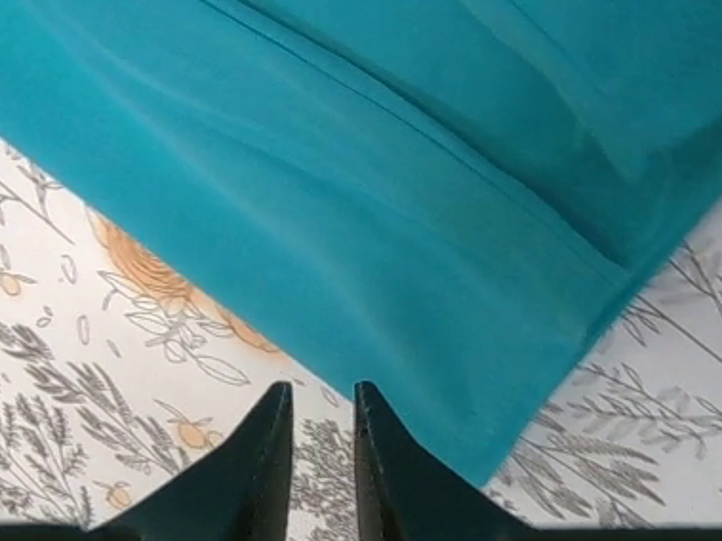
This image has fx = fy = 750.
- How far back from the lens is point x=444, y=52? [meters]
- It's roughly 0.179 meters from the lens.
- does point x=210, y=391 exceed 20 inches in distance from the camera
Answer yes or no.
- No.
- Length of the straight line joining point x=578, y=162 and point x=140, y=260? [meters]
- About 0.142 meters apart.
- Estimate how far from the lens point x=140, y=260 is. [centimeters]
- Close to 24.5 centimeters.
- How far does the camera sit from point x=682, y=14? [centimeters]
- 15.8 centimeters or so.
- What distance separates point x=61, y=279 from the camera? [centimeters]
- 26.3 centimeters, roughly.
